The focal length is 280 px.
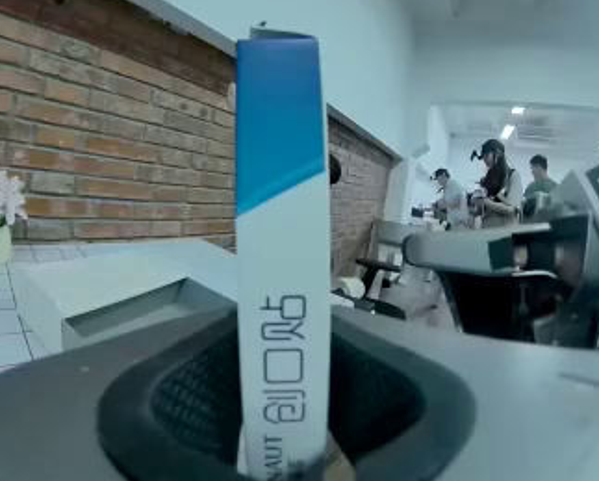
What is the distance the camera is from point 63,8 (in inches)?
15.52

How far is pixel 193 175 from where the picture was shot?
3.001 feet

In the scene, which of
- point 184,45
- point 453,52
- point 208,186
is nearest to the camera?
point 184,45

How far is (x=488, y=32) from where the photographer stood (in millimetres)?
2149

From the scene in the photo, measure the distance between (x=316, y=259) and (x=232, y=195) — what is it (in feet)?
3.504

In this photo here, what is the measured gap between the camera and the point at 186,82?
772mm

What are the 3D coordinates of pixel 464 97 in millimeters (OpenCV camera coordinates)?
(1738, -1362, 2424)

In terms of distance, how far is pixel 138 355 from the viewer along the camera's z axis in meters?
0.076

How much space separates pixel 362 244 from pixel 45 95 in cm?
247.7

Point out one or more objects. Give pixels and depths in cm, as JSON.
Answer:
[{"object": "slim blue-and-white cardboard bandage box", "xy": [279, 233], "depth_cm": 8.3}]

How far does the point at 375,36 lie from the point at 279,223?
86.13 inches

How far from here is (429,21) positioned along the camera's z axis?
7.950 ft

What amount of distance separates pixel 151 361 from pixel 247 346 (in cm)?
2.9

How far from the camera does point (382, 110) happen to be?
1999 mm

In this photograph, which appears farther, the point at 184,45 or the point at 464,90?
the point at 464,90

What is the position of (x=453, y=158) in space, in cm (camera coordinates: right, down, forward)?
(287.5, -138.0, 474.0)

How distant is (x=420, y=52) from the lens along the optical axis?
254.2 centimetres

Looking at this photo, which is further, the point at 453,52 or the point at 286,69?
the point at 453,52
